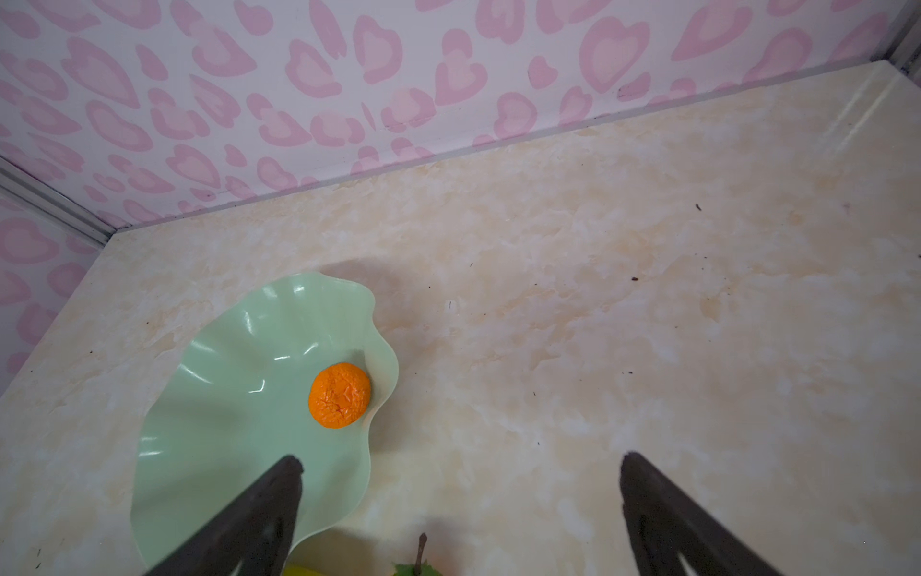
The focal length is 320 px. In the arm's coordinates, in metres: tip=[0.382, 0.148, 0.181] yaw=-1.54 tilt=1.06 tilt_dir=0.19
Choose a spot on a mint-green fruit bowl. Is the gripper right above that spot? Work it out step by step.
Mint-green fruit bowl: pixel (228, 416)
Going straight down, the gripper lands at: (520, 494)
Gap right in the picture ≈ -0.263 m
Gap up in the picture ≈ 0.062 m
Picture right, in the arm's axes = (cos(yaw), sin(yaw)) = (cos(-1.54), sin(-1.54)) = (0.031, -1.000)
Picture up, in the arm's axes = (-sin(yaw), cos(yaw)) = (1.000, 0.031)
Move = gap right × picture right + gap up × picture up = -0.263 × (0.031, -1.000) + 0.062 × (1.000, 0.031) = (0.054, 0.265) m
New position = tip + move = (0.382, 0.148) + (0.054, 0.265) = (0.436, 0.413) m
Distance to move = √(0.054² + 0.265²) = 0.270 m
Lined up (within 0.02 m)? 0.270 ≥ 0.02, so no
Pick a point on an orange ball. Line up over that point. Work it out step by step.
Orange ball: pixel (340, 390)
Going straight down, the gripper lands at: (520, 494)
Gap right in the picture ≈ -0.131 m
Gap up in the picture ≈ 0.068 m
Picture right, in the arm's axes = (cos(yaw), sin(yaw)) = (cos(-1.54), sin(-1.54)) = (0.031, -1.000)
Picture up, in the arm's axes = (-sin(yaw), cos(yaw)) = (1.000, 0.031)
Move = gap right × picture right + gap up × picture up = -0.131 × (0.031, -1.000) + 0.068 × (1.000, 0.031) = (0.064, 0.133) m
New position = tip + move = (0.382, 0.148) + (0.064, 0.133) = (0.446, 0.281) m
Distance to move = √(0.064² + 0.133²) = 0.148 m
Lined up already (within 0.02 m)? 0.148 ≥ 0.02, so no
